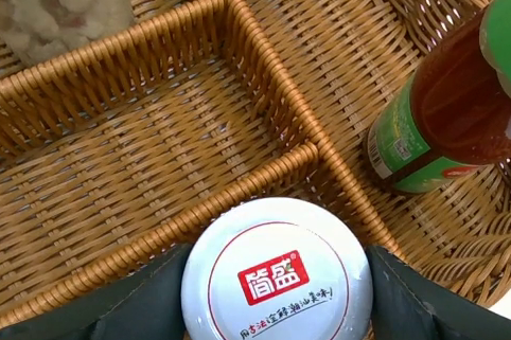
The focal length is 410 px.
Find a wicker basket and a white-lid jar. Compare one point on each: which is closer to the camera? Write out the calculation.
Wicker basket: pixel (103, 153), depth ~ 22.0 cm
White-lid jar: pixel (277, 288), depth ~ 12.3 cm
Depths: 12.3 < 22.0
Answer: white-lid jar
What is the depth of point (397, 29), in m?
0.26
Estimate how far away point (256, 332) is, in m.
0.12
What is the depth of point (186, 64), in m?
0.23
